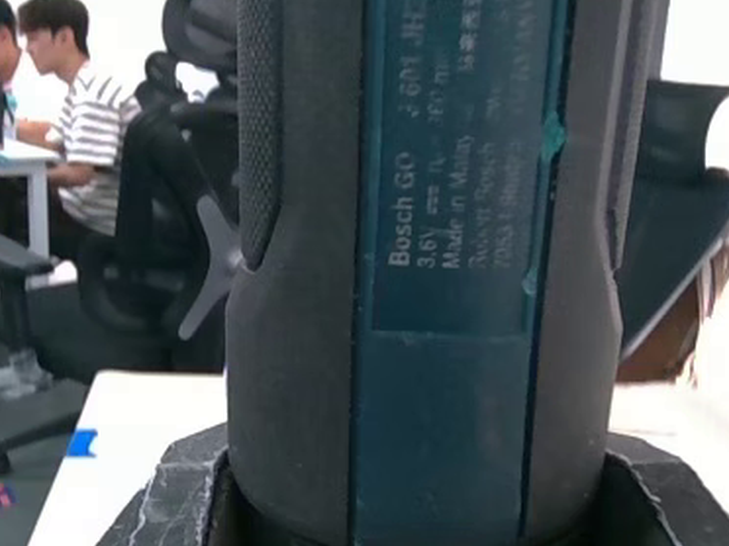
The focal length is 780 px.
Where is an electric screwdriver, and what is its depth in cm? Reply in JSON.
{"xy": [437, 141], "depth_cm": 5.9}
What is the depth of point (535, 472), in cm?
6.7
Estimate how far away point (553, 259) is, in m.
0.062
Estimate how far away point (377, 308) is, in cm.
6.2
